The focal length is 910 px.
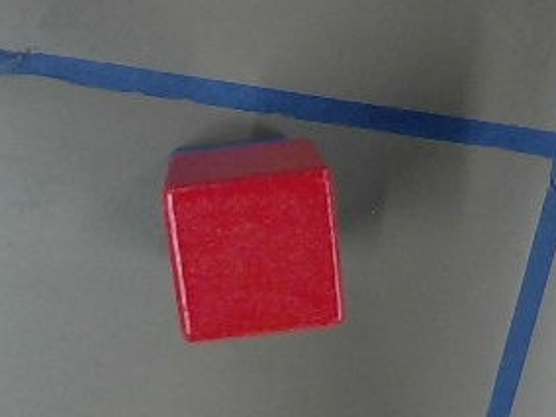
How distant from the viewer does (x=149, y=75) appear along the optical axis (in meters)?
0.345

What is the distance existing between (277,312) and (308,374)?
0.385ft

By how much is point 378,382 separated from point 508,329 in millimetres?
57

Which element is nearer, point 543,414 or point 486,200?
point 486,200

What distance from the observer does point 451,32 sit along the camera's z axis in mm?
351

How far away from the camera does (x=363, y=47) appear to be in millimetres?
350

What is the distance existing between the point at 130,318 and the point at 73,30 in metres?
0.117

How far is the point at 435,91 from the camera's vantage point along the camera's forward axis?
0.356 meters

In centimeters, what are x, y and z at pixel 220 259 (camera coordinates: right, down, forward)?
(-1.7, 1.5, 26.6)

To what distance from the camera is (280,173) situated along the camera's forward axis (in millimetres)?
263

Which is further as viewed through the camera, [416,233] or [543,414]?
[543,414]

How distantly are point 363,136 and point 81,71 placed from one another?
0.111m

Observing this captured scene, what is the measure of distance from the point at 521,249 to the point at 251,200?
6.13 inches

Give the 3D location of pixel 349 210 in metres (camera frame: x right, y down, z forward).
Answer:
(0.028, 0.001, 0.365)

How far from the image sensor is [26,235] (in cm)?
35.7

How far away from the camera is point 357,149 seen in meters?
0.359

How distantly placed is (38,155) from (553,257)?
0.210 m

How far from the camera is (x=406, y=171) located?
0.363m

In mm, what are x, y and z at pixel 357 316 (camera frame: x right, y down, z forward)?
(32, 44, 377)

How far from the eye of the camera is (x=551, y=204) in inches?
14.64

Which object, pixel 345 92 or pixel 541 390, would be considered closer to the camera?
pixel 345 92
